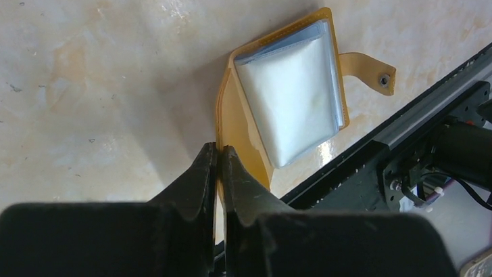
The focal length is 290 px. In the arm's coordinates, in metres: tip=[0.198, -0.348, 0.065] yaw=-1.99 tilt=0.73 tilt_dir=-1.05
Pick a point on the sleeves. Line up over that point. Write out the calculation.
Sleeves: at (292, 105)
Going straight down, the gripper lands at: (182, 124)
Gap right in the picture ≈ 0.071 m
Gap up in the picture ≈ 0.010 m
Picture right, in the arm's axes = (cos(yaw), sin(yaw)) = (cos(-1.99), sin(-1.99)) = (-0.407, -0.913)
Picture up, in the arm's axes = (-sin(yaw), cos(yaw)) = (0.913, -0.407)
Move = gap right * picture right + gap up * picture up = 0.071 * (-0.407, -0.913) + 0.010 * (0.913, -0.407) = (-0.020, -0.069) m
Target = tip + move = (0.198, -0.348) + (-0.020, -0.069) = (0.178, -0.417) m
Distance to move = sqrt((-0.020)^2 + (-0.069)^2) = 0.072 m
Lined up before moving (within 0.02 m)? 0.072 >= 0.02, so no
